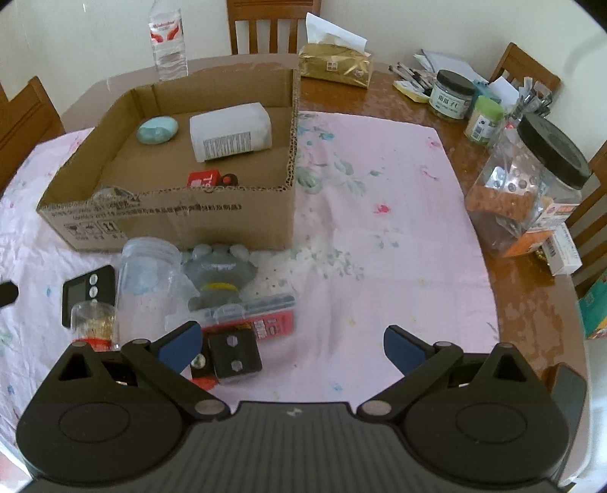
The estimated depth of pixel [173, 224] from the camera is 8.3 in.
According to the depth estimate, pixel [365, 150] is 12.9 in from the camera.
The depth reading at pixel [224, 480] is 1.4 in.
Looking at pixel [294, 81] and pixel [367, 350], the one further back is pixel [294, 81].
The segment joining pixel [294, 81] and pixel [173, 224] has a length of 9.6 in.
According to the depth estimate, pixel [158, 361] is 2.9 in from the camera.
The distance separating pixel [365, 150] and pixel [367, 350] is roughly 9.5 in.
